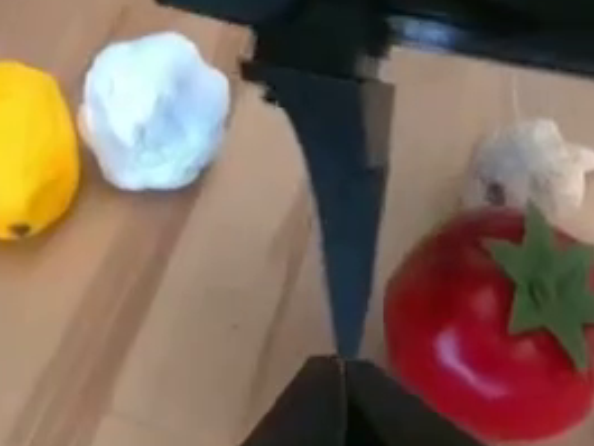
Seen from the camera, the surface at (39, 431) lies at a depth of 230 mm.
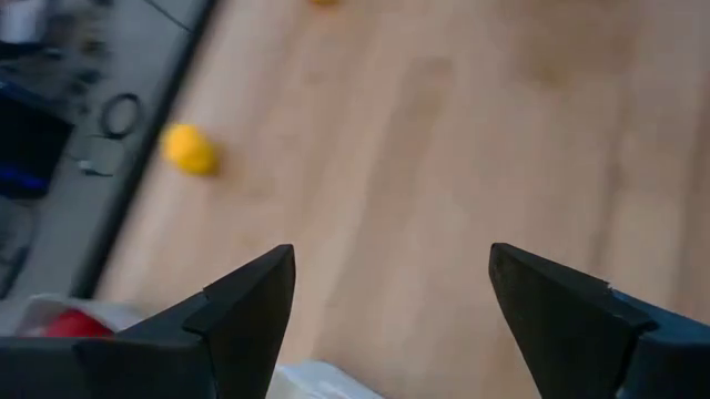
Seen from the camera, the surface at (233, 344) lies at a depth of 66 mm.
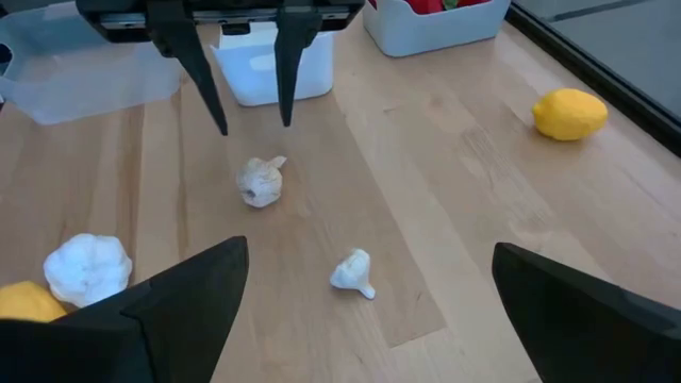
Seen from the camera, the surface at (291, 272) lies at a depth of 293 mm.
